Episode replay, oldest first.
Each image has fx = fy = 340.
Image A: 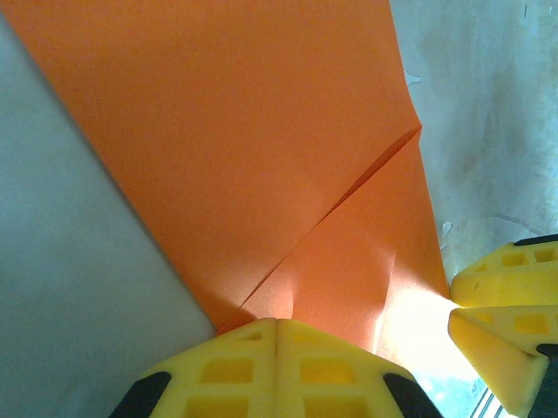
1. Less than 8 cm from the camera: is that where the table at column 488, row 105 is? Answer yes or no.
no
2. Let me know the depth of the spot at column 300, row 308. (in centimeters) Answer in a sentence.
Relative to the camera, the spot at column 300, row 308 sits at a depth of 10.1 cm.
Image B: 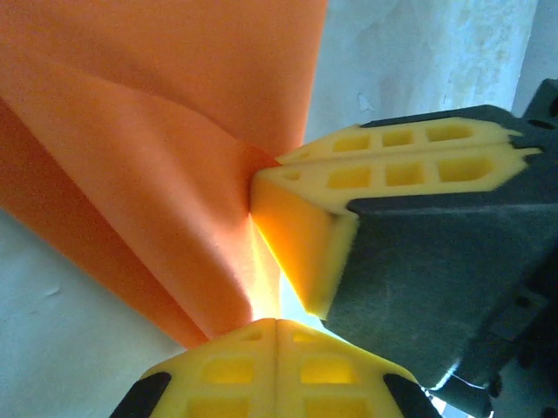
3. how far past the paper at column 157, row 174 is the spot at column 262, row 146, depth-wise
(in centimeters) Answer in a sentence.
In this image, the spot at column 262, row 146 is behind the paper at column 157, row 174 by roughly 2.6 cm.
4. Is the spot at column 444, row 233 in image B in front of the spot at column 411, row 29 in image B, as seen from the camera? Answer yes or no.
yes
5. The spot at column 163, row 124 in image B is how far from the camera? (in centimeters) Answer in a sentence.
Looking through the camera, the spot at column 163, row 124 in image B is about 7.3 cm away.
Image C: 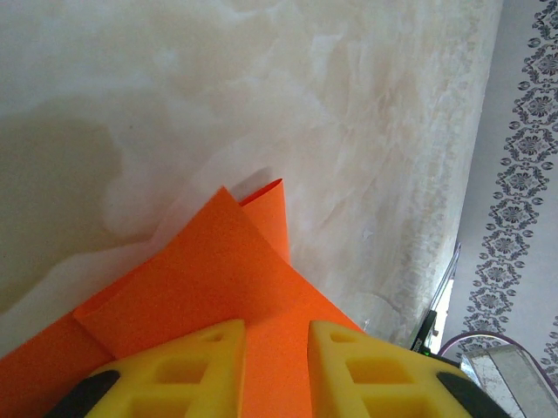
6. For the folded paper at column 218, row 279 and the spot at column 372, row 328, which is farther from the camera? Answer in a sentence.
Of the folded paper at column 218, row 279 and the spot at column 372, row 328, the more remote from the camera is the spot at column 372, row 328.
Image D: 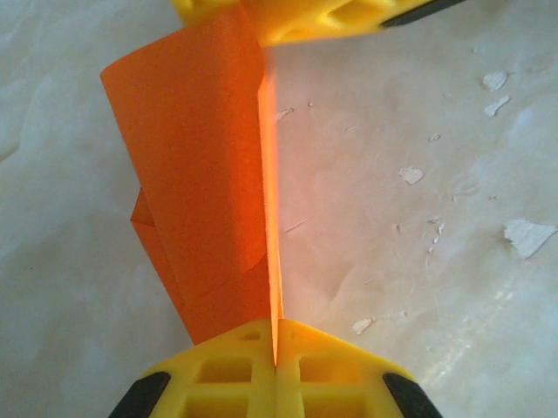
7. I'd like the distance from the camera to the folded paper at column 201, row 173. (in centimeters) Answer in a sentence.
The folded paper at column 201, row 173 lies at roughly 12.2 cm from the camera.
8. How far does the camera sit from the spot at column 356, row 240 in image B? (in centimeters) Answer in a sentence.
The estimated depth of the spot at column 356, row 240 in image B from the camera is 6.8 cm.
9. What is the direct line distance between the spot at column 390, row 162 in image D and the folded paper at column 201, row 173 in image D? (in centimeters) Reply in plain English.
Straight-line distance, the spot at column 390, row 162 in image D to the folded paper at column 201, row 173 in image D: 6.8 cm.
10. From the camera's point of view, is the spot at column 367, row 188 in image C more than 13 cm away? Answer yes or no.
yes
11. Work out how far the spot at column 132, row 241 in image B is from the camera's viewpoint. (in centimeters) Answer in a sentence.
The camera sees the spot at column 132, row 241 in image B at a depth of 7.5 cm.
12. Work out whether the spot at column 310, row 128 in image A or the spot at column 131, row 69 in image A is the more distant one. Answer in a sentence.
Depth comparison of the spot at column 310, row 128 in image A and the spot at column 131, row 69 in image A: the farther is the spot at column 310, row 128 in image A.
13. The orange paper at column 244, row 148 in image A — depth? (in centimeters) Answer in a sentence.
From the look of it, the orange paper at column 244, row 148 in image A is 8.1 cm from the camera.
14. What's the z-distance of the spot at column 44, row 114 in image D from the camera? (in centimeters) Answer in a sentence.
From where the picture was taken, the spot at column 44, row 114 in image D is about 14.0 cm away.
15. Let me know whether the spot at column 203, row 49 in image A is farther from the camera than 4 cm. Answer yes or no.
yes
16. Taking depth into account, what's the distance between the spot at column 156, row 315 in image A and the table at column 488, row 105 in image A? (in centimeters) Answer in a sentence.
distance from the spot at column 156, row 315 in image A to the table at column 488, row 105 in image A is roughly 17.2 cm
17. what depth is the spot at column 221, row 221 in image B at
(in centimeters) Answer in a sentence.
The z-distance from the camera to the spot at column 221, row 221 in image B is 9.2 cm.
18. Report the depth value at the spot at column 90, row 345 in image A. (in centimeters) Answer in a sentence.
Seen from the camera, the spot at column 90, row 345 in image A lies at a depth of 6.6 cm.
